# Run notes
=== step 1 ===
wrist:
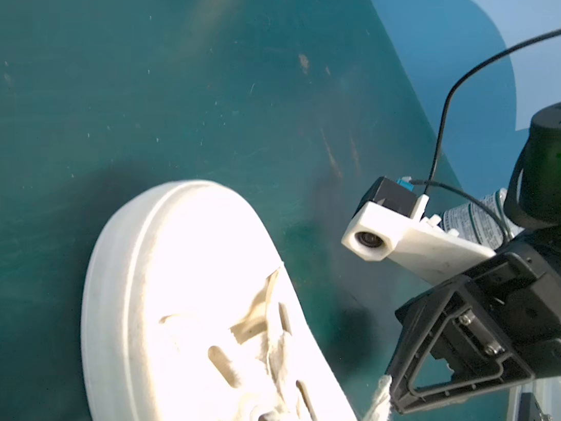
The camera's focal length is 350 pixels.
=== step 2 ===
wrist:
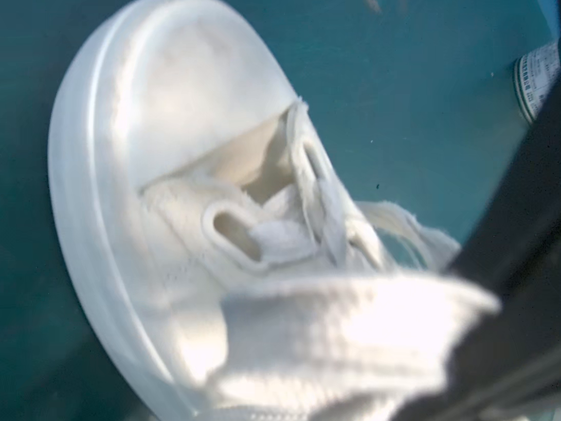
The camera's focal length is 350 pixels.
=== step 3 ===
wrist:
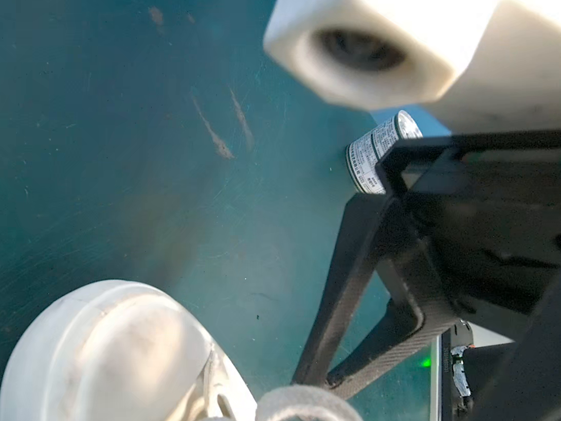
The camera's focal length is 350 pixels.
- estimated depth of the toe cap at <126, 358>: 10.4 cm
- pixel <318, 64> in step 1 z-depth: 36.1 cm
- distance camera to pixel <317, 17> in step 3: 7.1 cm
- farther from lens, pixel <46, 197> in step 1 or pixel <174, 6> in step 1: Pixel <174, 6> in step 1
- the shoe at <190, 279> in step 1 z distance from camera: 12.4 cm
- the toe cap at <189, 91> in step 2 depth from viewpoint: 13.3 cm
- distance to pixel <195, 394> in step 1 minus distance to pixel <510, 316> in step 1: -12.5 cm
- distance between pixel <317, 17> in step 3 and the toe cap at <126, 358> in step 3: 10.3 cm
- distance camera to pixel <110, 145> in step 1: 16.3 cm
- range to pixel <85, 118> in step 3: 18.3 cm
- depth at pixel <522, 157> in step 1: 28.1 cm
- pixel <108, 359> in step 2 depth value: 10.5 cm
